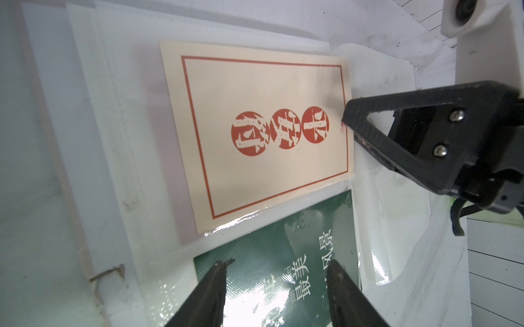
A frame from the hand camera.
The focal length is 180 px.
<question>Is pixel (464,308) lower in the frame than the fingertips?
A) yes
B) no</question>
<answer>A)</answer>
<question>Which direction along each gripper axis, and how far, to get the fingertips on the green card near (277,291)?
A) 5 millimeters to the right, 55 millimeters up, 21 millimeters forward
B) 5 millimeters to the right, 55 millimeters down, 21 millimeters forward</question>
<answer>B)</answer>
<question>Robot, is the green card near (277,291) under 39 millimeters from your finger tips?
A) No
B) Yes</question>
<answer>A)</answer>
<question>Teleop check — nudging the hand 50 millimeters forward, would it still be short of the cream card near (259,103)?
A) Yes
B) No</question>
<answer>A)</answer>
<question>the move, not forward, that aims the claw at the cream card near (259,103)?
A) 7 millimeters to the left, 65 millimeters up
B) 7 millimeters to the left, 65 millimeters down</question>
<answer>A)</answer>
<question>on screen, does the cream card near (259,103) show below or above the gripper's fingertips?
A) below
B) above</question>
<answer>B)</answer>
